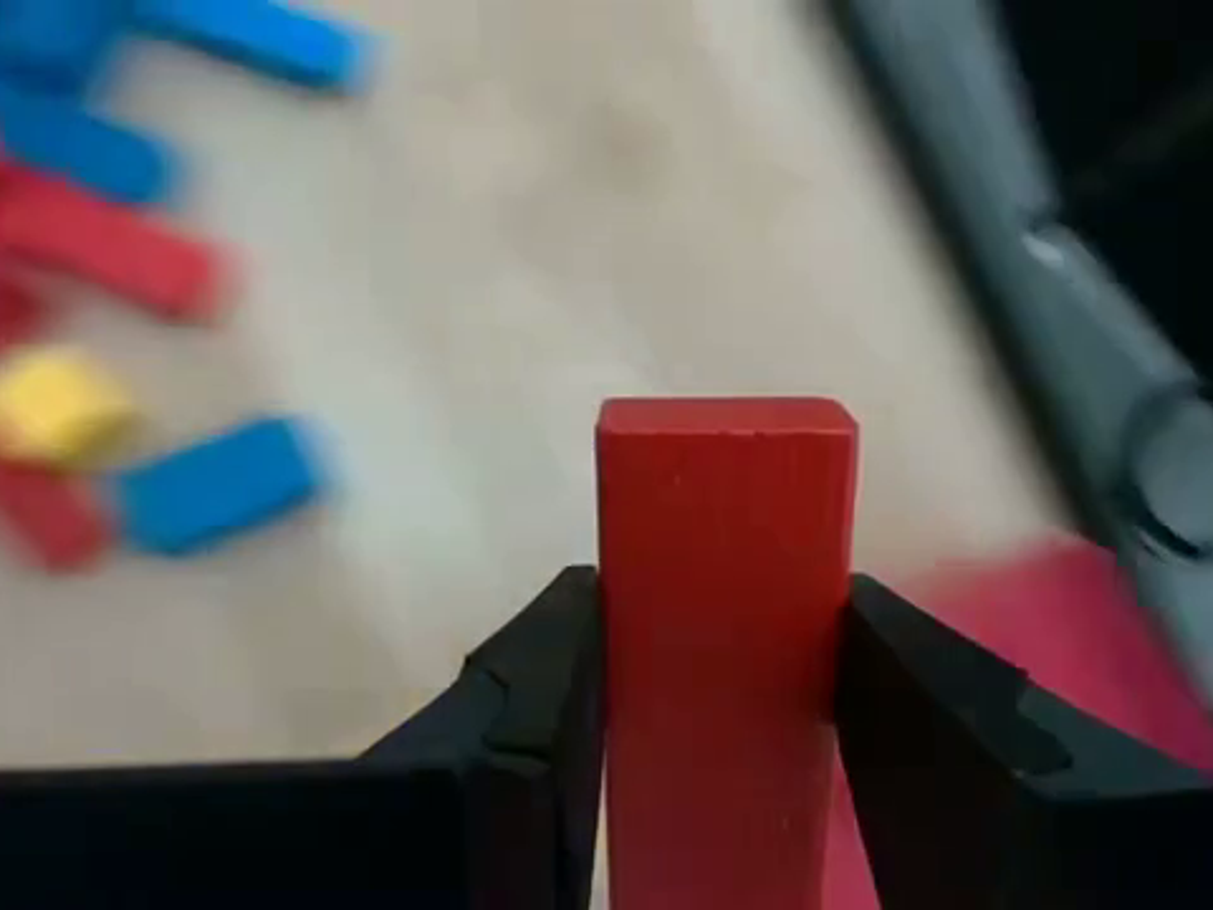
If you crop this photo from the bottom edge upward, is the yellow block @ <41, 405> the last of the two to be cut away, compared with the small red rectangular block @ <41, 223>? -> No.
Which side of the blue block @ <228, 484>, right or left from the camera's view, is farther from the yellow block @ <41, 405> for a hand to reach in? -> Right.
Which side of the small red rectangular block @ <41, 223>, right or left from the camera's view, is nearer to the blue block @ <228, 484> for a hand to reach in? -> Right.
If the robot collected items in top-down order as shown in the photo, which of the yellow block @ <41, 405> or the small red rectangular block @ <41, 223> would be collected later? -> The yellow block.
